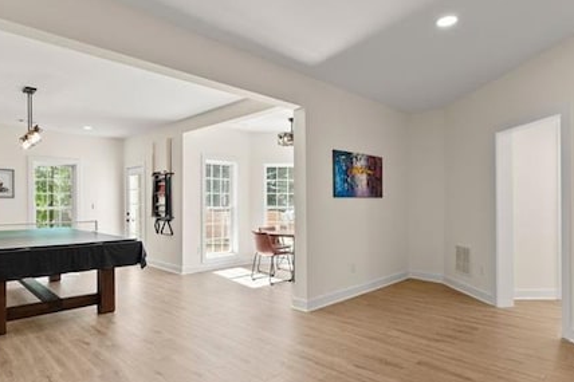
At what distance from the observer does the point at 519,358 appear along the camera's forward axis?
2956 mm

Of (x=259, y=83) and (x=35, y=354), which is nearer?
(x=35, y=354)

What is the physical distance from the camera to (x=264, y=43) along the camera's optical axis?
129 inches

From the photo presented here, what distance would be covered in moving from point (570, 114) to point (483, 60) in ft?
3.12

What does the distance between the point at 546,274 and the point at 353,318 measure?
8.90 feet

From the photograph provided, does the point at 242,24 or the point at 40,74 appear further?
the point at 40,74

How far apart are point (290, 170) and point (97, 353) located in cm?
534

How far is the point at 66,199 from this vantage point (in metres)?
7.10

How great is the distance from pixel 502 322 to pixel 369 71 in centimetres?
293

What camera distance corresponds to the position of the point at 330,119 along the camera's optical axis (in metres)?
4.53

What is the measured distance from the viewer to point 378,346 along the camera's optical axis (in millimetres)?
3122

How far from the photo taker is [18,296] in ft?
14.4

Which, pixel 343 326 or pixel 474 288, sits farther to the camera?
pixel 474 288

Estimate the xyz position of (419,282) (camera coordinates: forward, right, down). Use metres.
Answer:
(5.56, 1.93, 1.35)

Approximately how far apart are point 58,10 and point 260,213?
18.3 feet

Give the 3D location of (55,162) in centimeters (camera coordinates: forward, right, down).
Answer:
(681, -451, -55)

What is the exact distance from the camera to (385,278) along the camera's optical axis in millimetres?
5350

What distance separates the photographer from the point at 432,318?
12.8 feet

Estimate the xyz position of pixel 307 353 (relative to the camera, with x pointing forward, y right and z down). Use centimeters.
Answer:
(295, 16, 131)

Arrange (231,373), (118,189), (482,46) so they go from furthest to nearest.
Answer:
1. (118,189)
2. (482,46)
3. (231,373)

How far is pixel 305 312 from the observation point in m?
4.04

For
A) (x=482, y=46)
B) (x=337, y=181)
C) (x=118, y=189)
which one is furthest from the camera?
(x=118, y=189)

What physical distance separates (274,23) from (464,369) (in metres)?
2.98
